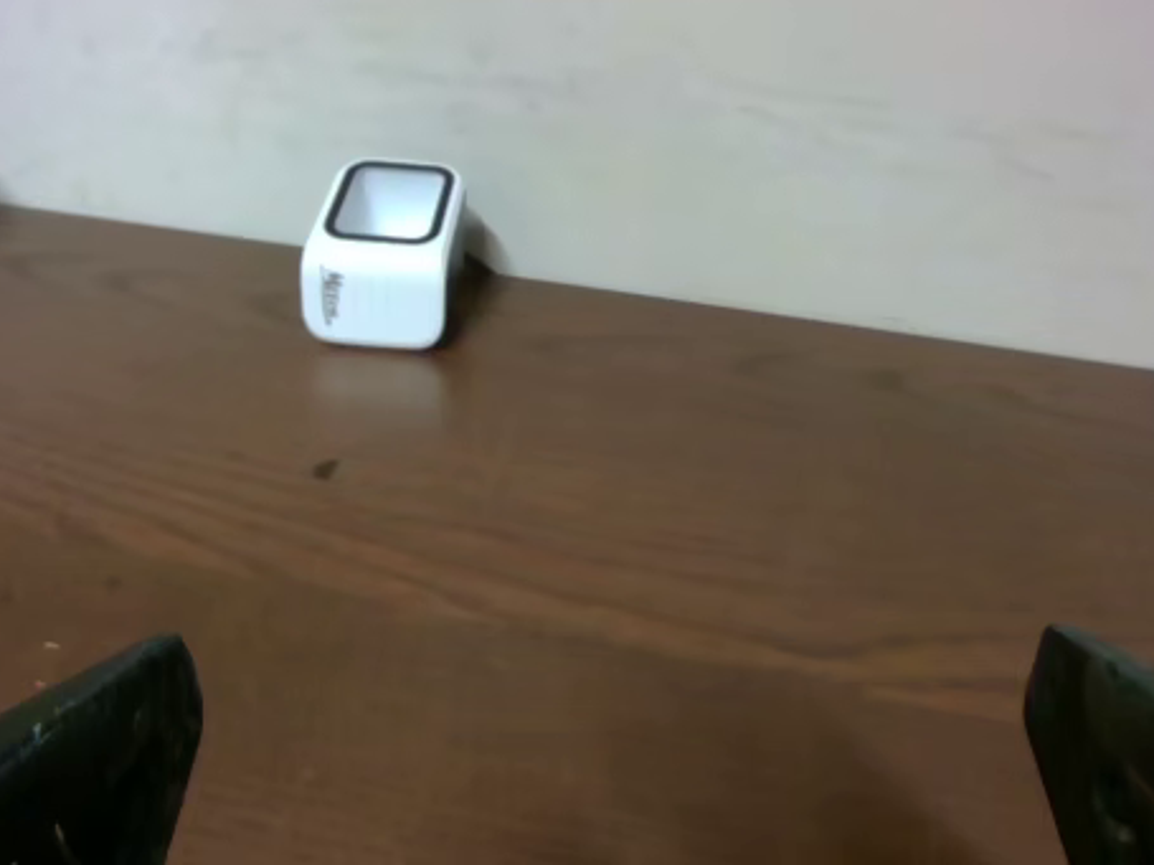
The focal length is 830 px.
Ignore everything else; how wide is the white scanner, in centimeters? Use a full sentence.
A grasp on the white scanner requires a jaw opening of about 9.1cm.
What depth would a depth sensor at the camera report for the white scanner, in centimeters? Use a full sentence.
From the viewpoint of this photo, the white scanner is 48.3cm away.
